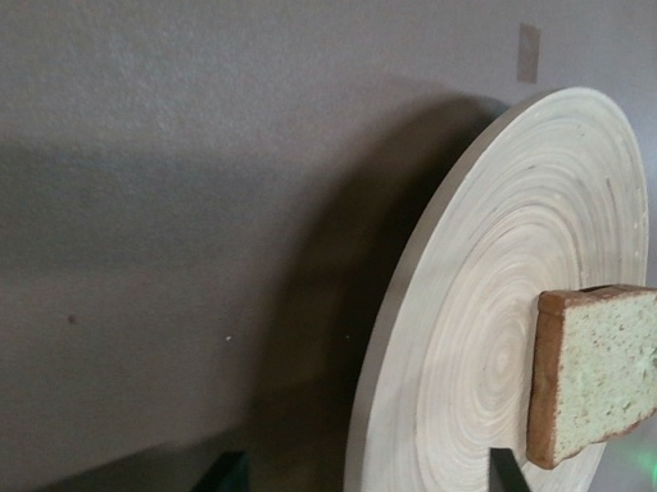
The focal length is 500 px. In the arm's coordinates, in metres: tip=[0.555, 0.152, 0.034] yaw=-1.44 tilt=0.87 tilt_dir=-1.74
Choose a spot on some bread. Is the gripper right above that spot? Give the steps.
Bread: pixel (606, 338)
Going straight down, the gripper lands at: (365, 465)
Offset right in the image ≈ 0.220 m
Offset up in the image ≈ -0.032 m, ignoring height (the point only appears above the landing spot because of the viewpoint)
Image right, in the arm's axes = (cos(yaw), sin(yaw)) = (cos(-1.44), sin(-1.44)) = (0.130, -0.991)
Image up, in the arm's axes = (-sin(yaw), cos(yaw)) = (0.991, 0.130)
Move = offset right · image right + offset up · image up = 0.220 · (0.130, -0.991) + (-0.032) · (0.991, 0.130) = (-0.003, -0.222) m
Goal = tip + move = (0.555, 0.152) + (-0.003, -0.222) = (0.552, -0.070) m
Length of the move = √((-0.003)² + (-0.222)²) = 0.222 m
Lined up (within 0.02 m)? 0.222 ≥ 0.02, so no
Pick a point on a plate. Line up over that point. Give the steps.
Plate: pixel (540, 209)
Going straight down, the gripper lands at: (365, 465)
Offset right in the image ≈ 0.159 m
Offset up in the image ≈ 0.061 m
Image right, in the arm's axes = (cos(yaw), sin(yaw)) = (cos(-1.44), sin(-1.44)) = (0.130, -0.991)
Image up, in the arm's axes = (-sin(yaw), cos(yaw)) = (0.991, 0.130)
Move = offset right · image right + offset up · image up = 0.159 · (0.130, -0.991) + 0.061 · (0.991, 0.130) = (0.081, -0.150) m
Goal = tip + move = (0.555, 0.152) + (0.081, -0.150) = (0.636, 0.002) m
Length of the move = √(0.081² + (-0.150)²) = 0.170 m
Lined up before moving (within 0.02 m)? 0.170 ≥ 0.02, so no
